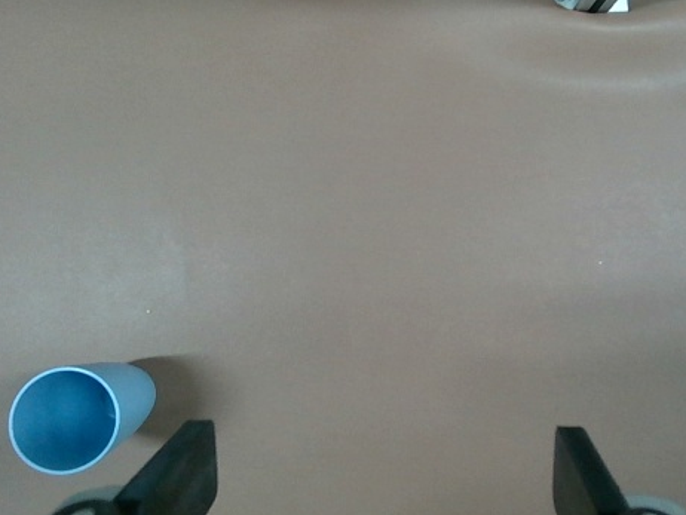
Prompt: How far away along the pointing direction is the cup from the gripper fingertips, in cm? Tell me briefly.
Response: 31.2 centimetres in the pointing direction.

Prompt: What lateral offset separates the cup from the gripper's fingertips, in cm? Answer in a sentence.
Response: That's 28.8 centimetres to the left.

